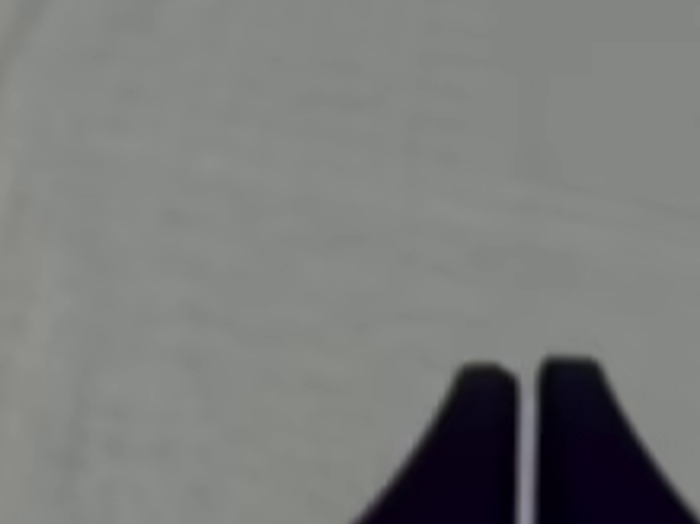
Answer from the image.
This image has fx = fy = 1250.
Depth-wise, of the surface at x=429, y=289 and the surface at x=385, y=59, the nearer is the surface at x=429, y=289.
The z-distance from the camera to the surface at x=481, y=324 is 32 centimetres.
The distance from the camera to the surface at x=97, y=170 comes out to 34 centimetres.
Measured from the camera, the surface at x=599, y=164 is 36 centimetres away.
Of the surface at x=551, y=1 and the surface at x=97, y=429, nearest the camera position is the surface at x=97, y=429.
